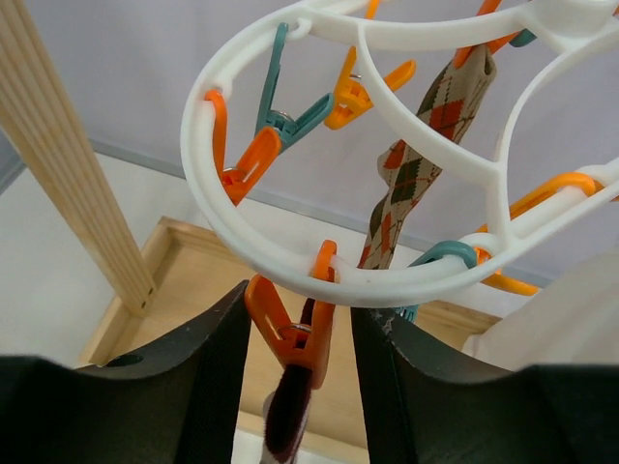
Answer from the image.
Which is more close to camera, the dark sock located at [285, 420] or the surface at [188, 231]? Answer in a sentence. The closer one is the dark sock located at [285, 420].
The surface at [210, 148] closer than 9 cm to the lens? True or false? false
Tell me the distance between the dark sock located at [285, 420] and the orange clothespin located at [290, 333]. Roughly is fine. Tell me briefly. Straight line: 3 cm.
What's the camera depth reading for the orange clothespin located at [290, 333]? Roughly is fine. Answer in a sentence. It's roughly 13 cm from the lens.
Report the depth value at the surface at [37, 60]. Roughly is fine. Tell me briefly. Somewhere near 23 cm.
